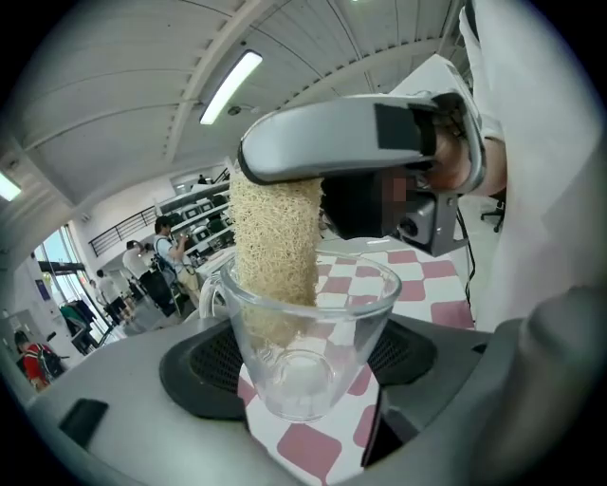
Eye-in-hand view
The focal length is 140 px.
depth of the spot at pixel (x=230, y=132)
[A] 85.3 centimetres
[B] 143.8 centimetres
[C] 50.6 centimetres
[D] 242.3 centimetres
[D] 242.3 centimetres
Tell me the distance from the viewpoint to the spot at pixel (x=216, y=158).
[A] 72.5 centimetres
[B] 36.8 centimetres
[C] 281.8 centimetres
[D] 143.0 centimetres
[C] 281.8 centimetres
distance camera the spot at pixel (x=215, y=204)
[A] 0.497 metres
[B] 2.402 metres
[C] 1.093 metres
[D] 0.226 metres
[B] 2.402 metres
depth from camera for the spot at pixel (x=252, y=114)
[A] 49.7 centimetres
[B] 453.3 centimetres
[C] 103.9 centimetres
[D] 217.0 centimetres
[D] 217.0 centimetres
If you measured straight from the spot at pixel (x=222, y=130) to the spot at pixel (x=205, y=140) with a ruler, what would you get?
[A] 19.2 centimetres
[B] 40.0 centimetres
[B] 40.0 centimetres
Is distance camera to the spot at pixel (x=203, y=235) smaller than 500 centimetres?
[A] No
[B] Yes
[B] Yes
